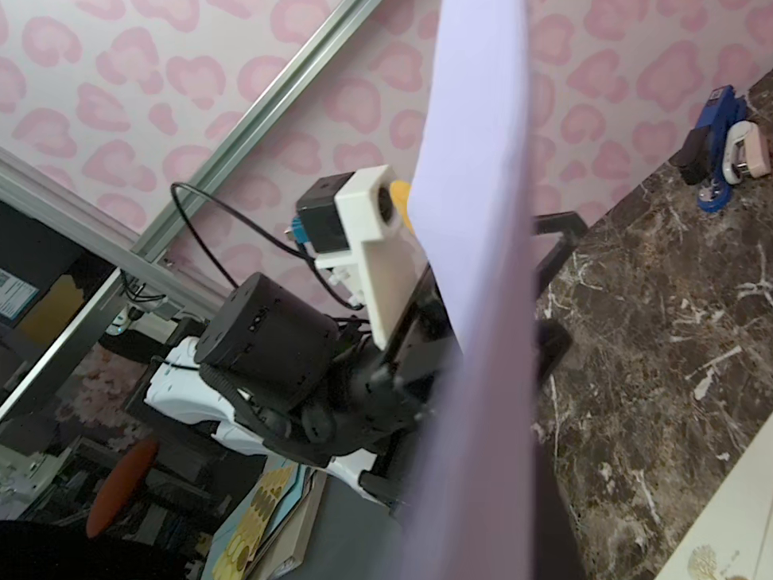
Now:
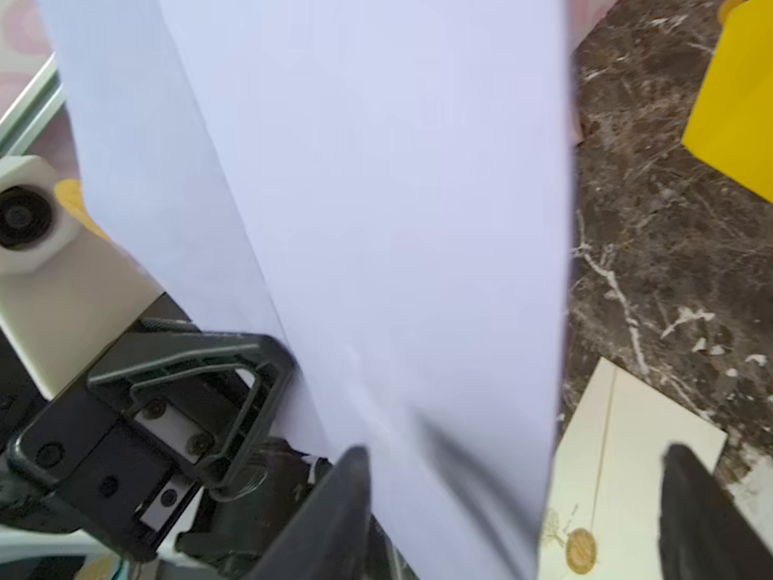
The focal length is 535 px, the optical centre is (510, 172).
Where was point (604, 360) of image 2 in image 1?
out of view
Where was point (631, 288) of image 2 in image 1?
out of view
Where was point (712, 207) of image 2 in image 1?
out of view
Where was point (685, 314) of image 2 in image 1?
out of view
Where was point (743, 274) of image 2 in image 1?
out of view
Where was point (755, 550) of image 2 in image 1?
on the gripper
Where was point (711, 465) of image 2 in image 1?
out of view
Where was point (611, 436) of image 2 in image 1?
out of view
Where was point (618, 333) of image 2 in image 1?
out of view
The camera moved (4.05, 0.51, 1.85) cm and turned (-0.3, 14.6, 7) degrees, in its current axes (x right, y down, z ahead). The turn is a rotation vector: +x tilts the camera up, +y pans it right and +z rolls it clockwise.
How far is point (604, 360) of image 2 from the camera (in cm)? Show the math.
Match in image 1: out of view, so can't triangulate
Estimated depth ≈ 42.9 cm
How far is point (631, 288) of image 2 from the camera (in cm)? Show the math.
Match in image 1: out of view, so can't triangulate
Estimated depth ≈ 45.1 cm
